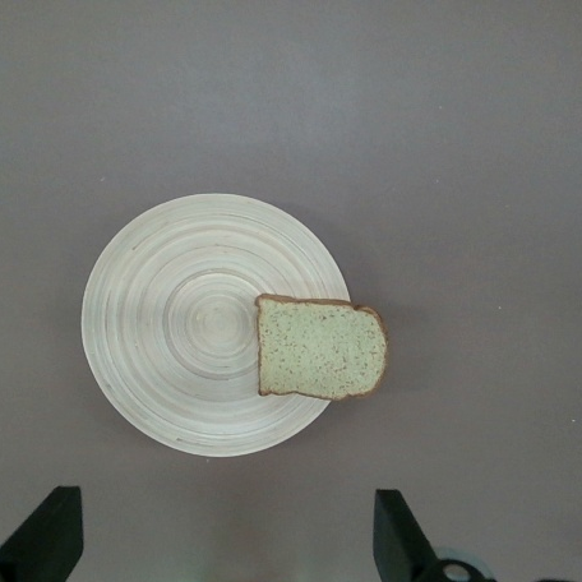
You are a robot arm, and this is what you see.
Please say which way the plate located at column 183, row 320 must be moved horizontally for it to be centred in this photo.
right
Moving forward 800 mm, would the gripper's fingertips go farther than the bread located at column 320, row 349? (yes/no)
yes
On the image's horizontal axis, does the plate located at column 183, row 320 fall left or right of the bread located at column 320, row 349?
left
